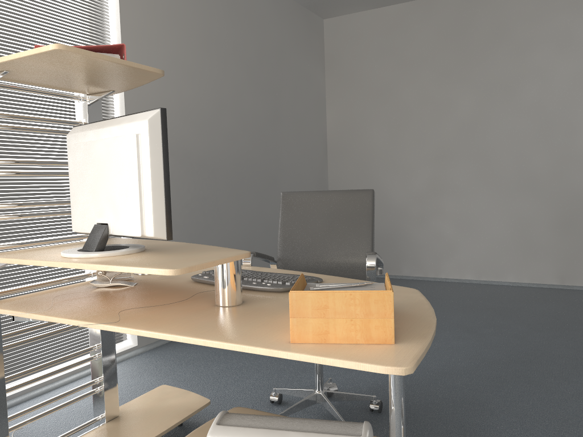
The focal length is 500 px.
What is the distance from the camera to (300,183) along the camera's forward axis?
5.38 metres

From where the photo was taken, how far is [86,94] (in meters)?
1.97

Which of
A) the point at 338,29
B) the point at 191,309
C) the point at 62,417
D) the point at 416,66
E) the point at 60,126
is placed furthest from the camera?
the point at 338,29

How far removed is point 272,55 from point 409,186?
2.03 meters

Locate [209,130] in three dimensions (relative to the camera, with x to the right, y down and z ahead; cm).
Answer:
(-65, -70, 401)

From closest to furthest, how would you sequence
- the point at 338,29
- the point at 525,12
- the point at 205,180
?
the point at 205,180 < the point at 525,12 < the point at 338,29

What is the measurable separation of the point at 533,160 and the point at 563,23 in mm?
1292

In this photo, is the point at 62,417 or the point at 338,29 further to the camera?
the point at 338,29

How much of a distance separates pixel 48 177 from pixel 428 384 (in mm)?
2383

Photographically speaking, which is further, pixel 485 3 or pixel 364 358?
pixel 485 3

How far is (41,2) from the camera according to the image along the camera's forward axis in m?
2.81

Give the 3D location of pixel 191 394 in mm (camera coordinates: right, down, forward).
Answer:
(-458, 807, 2313)

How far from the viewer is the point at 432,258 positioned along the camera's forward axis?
5.47 meters

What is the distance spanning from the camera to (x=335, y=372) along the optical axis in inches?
114

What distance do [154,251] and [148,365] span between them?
1830mm

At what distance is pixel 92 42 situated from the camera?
3.11 meters

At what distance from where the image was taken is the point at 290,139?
5183mm

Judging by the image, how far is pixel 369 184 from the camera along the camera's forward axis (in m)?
5.75

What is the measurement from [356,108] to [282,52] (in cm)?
118

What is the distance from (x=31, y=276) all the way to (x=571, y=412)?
2.80 metres

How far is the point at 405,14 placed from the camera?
5.41m

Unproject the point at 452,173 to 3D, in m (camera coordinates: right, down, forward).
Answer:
(1.69, -0.48, 5.30)

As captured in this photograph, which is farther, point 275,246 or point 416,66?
point 416,66
